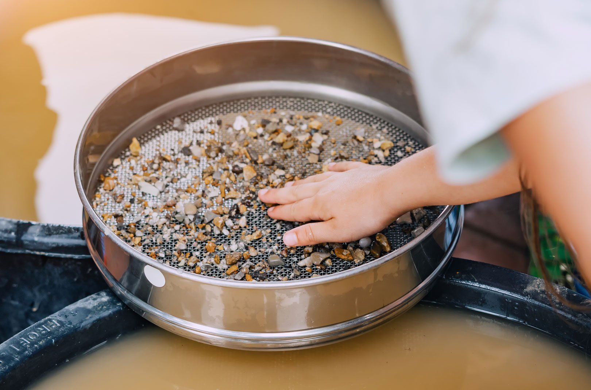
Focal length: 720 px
Seen from the camera, pixel (366, 204) lies at a depth of 0.714m.
Seen from the camera, the stainless steel sieve rim seen at (233, 282) lies at a depth of 0.661m.
Seen from the camera, pixel (112, 179) lies at a depth of 0.856m.
Seen from the camera, pixel (226, 97) lies at a depth of 0.977m.
Seen from the camera, pixel (552, 47) lies at a depth of 0.410m.
Taking depth into account, the stainless steel sieve rim seen at (233, 282) and pixel (112, 179) are 0.271m apart.
